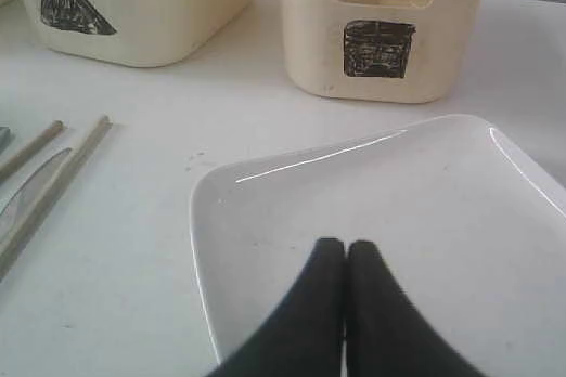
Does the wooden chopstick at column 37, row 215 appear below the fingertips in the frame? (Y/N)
N

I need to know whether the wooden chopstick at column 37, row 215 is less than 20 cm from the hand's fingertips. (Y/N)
N

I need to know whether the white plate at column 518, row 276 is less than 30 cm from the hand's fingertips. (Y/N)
Y

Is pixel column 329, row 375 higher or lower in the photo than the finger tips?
lower

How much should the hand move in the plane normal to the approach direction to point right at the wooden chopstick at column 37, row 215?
left: 19.3 cm, then down: 9.6 cm

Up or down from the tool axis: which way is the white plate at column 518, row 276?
down

